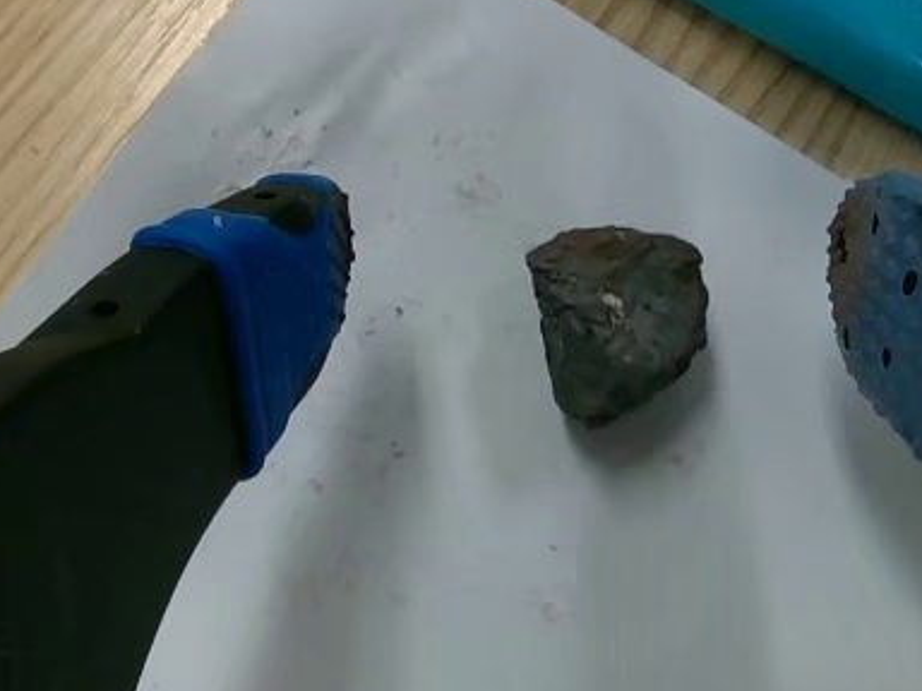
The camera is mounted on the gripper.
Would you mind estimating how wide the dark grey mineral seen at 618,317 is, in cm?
2.3 cm
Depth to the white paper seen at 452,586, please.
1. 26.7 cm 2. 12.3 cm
2. 12.3 cm
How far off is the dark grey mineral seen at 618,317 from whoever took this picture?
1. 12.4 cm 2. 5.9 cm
1. 12.4 cm
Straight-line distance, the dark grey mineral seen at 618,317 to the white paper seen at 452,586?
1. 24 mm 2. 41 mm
2. 41 mm
